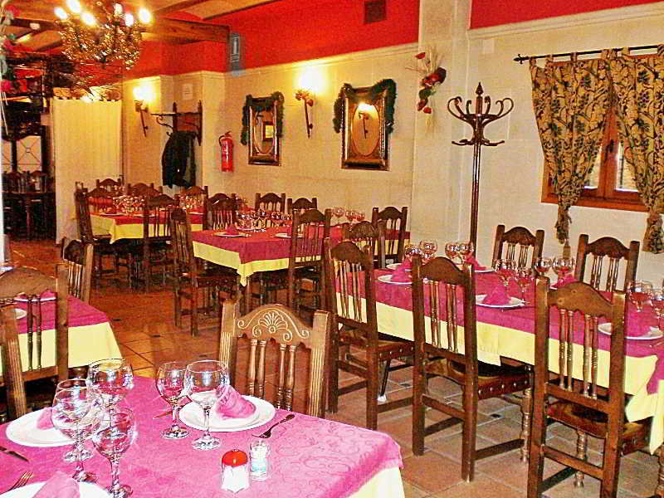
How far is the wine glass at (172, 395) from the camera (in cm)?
170.6
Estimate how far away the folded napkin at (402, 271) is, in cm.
386.8
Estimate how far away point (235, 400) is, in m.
1.835
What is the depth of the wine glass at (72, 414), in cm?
161.3
